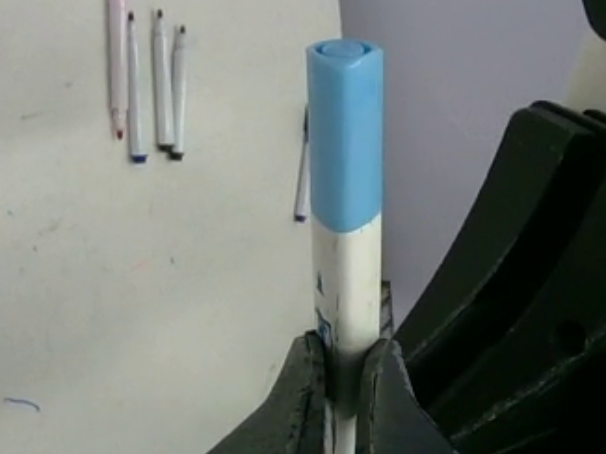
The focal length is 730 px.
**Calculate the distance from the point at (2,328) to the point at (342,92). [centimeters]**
31.5 centimeters.

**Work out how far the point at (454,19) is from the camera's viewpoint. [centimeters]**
70.9 centimeters.

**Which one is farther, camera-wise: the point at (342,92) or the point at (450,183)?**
The point at (450,183).

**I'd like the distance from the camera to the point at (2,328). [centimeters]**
37.3 centimeters.

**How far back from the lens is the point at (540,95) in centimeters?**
69.4 centimeters.

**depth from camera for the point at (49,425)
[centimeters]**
40.1 centimeters.

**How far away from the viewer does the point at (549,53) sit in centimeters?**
67.7 centimeters.

